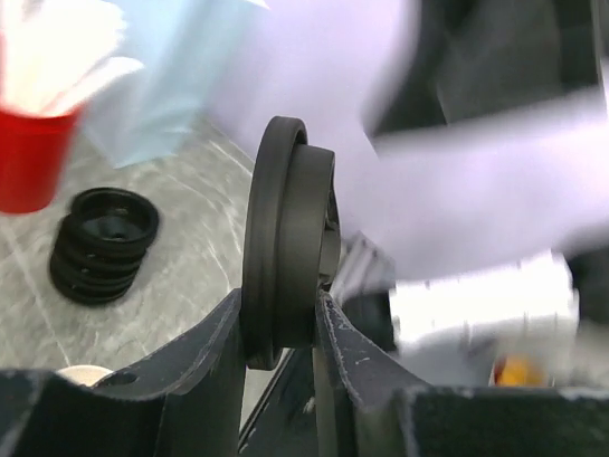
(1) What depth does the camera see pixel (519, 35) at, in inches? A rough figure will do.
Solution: Roughly 7 inches.
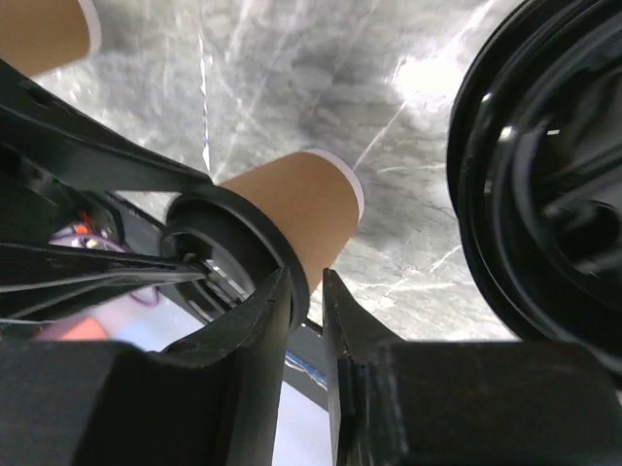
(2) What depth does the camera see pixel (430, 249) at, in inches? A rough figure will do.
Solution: Roughly 9 inches.
